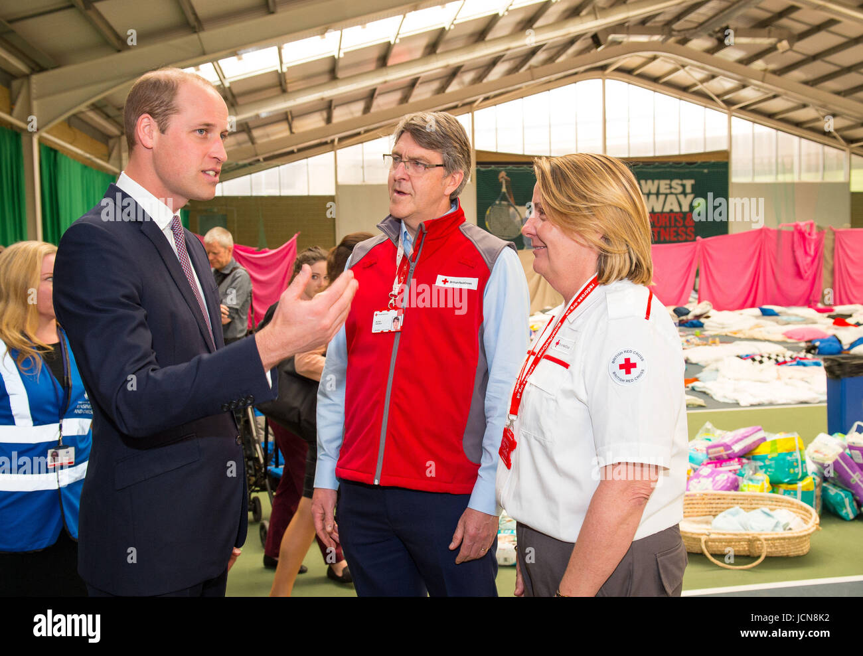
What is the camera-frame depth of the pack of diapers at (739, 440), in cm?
445.3
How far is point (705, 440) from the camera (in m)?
4.73
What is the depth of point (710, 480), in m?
4.18
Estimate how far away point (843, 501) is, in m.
4.27
